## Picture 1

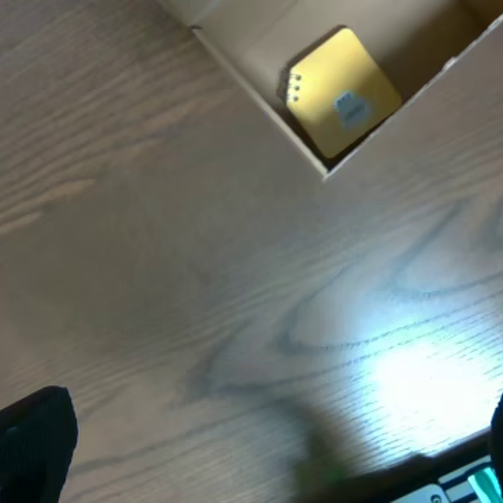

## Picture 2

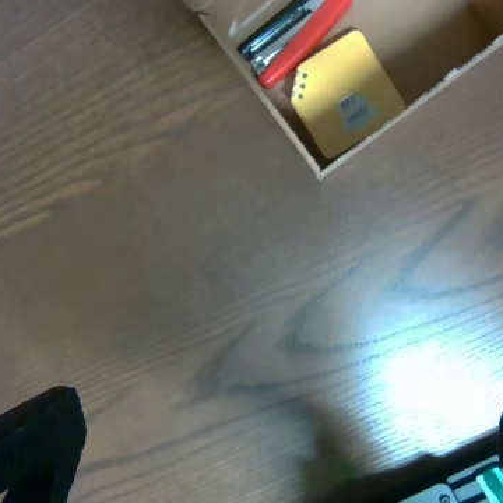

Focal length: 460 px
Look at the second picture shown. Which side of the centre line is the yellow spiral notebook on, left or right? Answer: right
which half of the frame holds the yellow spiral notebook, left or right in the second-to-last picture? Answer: right
